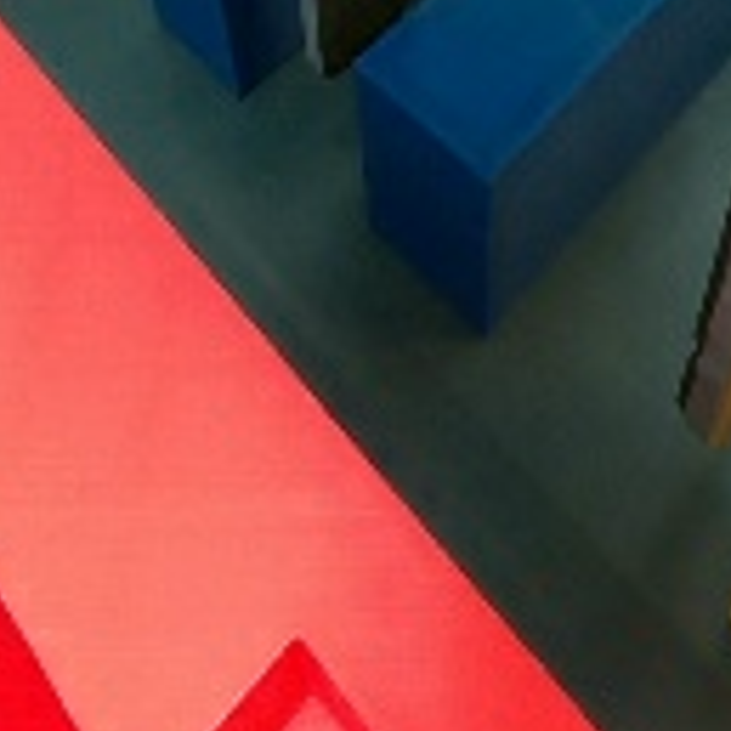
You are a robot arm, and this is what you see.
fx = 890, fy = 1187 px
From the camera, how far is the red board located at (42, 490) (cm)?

Its depth is about 8.7 cm.

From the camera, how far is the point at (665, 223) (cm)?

Its depth is about 16.5 cm.

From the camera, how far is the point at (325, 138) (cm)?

Its depth is about 18.3 cm.

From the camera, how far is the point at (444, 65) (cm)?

Its depth is about 14.5 cm.

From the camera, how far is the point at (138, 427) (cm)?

Its depth is about 8.9 cm.

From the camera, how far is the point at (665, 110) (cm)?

Its depth is about 17.1 cm.

